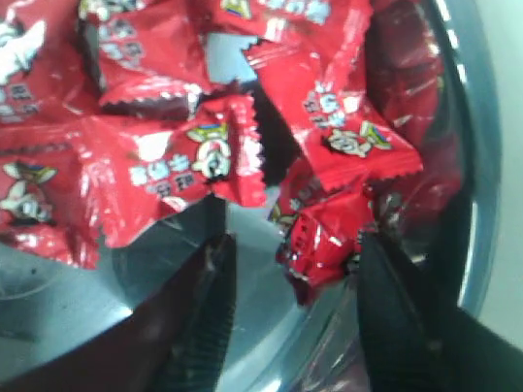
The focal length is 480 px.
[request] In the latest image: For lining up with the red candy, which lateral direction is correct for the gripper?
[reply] left
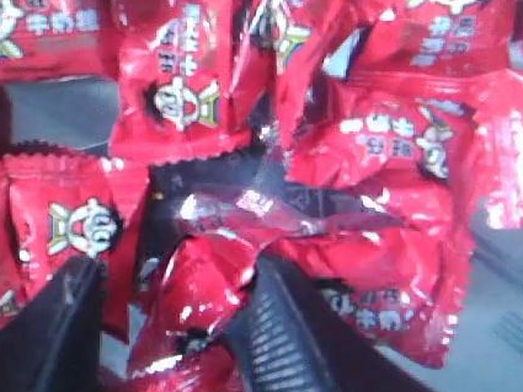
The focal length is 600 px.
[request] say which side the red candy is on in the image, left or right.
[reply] left
